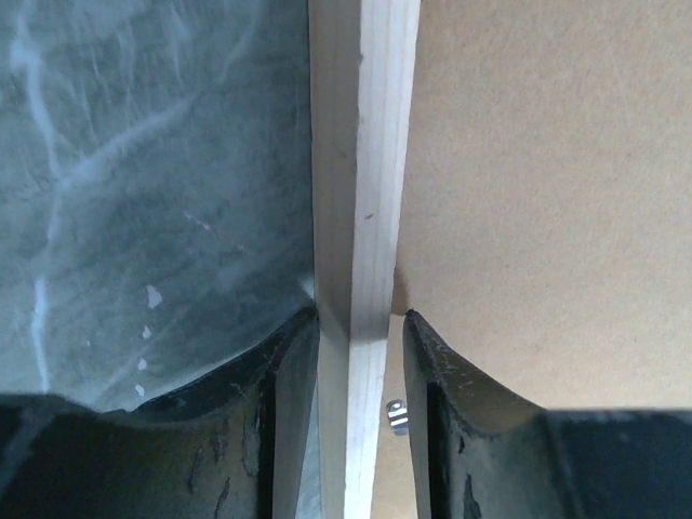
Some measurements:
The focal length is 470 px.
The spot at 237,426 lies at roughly 71 millimetres from the camera.
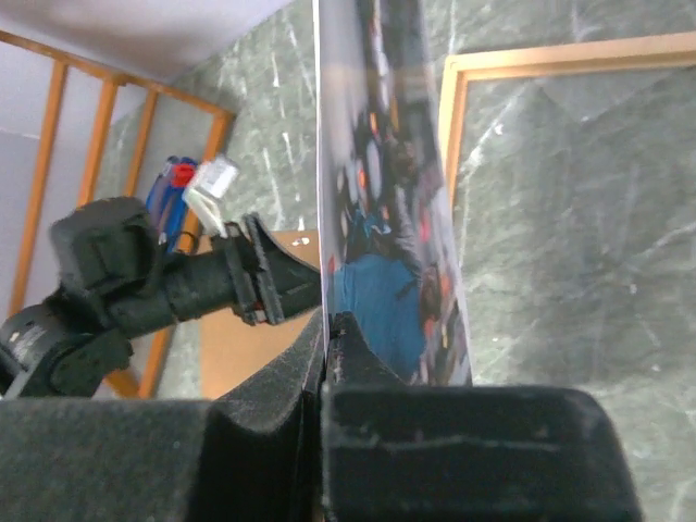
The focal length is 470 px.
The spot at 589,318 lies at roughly 414 millimetres from the camera.
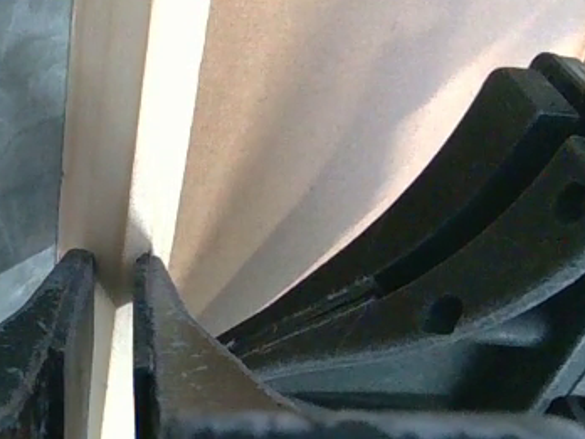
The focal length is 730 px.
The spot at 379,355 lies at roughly 159 millimetres from the camera.
